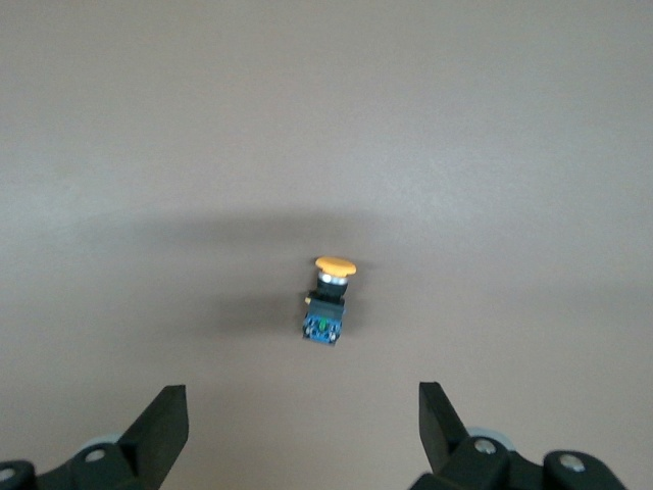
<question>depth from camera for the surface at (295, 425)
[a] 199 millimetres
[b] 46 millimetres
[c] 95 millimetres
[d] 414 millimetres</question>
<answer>[d] 414 millimetres</answer>
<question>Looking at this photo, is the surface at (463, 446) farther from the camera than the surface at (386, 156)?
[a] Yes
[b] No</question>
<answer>[b] No</answer>
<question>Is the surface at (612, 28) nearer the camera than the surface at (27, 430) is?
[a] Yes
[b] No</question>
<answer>[a] Yes</answer>
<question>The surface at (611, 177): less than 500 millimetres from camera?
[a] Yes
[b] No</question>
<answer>[a] Yes</answer>
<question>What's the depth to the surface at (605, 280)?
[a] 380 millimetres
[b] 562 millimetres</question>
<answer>[a] 380 millimetres</answer>
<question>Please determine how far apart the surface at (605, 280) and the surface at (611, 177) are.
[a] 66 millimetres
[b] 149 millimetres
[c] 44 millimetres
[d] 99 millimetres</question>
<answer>[d] 99 millimetres</answer>
